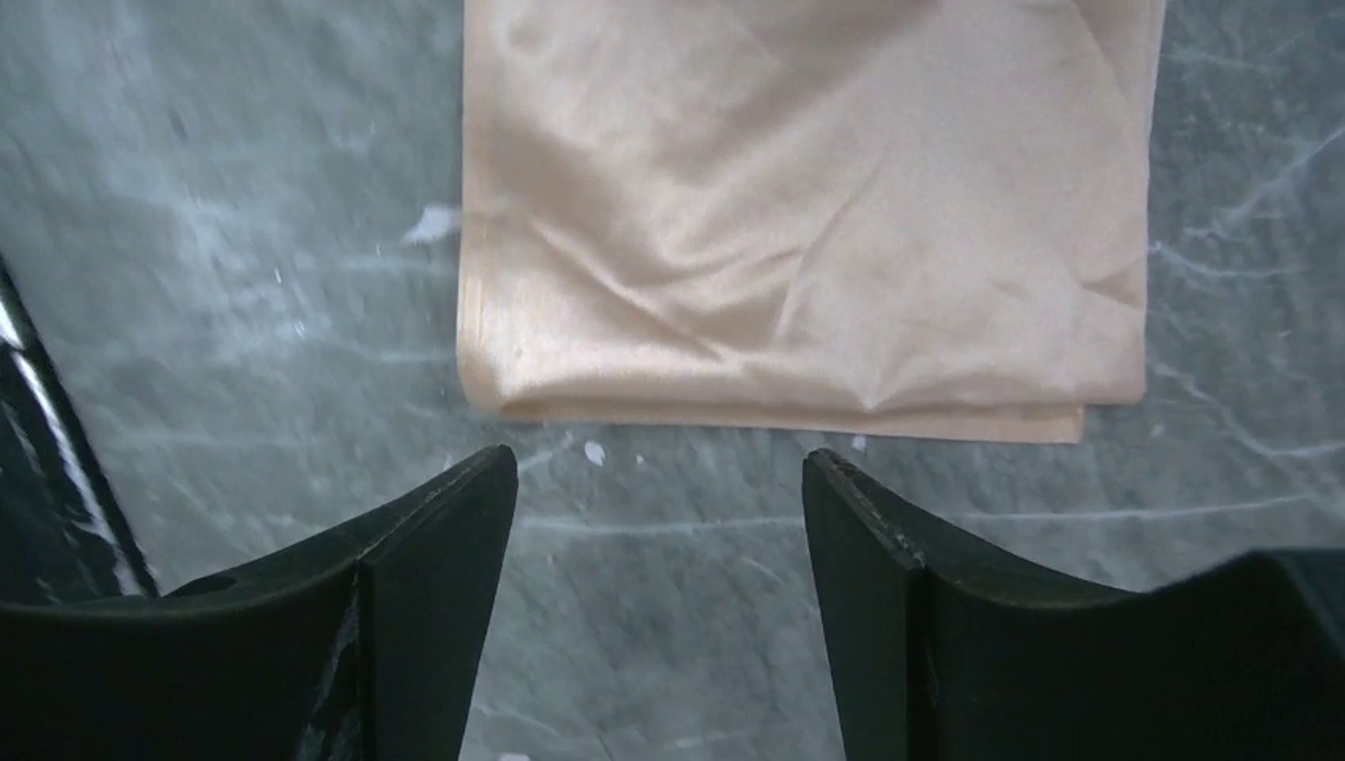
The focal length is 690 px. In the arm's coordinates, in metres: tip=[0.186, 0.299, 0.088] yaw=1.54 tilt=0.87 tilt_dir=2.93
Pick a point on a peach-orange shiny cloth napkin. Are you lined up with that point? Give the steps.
Peach-orange shiny cloth napkin: at (804, 221)
Spot straight below the gripper: (617, 429)
Error right in the picture: about 0.065 m
Error up in the picture: about 0.071 m
Picture right, in the arm's axes = (cos(yaw), sin(yaw)) = (cos(1.54), sin(1.54)) = (0.031, 1.000)
Picture up, in the arm's axes = (-sin(yaw), cos(yaw)) = (-1.000, 0.031)
Move = error right * picture right + error up * picture up = 0.065 * (0.031, 1.000) + 0.071 * (-1.000, 0.031) = (-0.069, 0.067) m
Goal = tip + move = (0.186, 0.299) + (-0.069, 0.067) = (0.117, 0.366) m
Distance to move = sqrt((-0.069)^2 + 0.067^2) = 0.096 m
Lined up (within 0.02 m)? 0.096 >= 0.02, so no
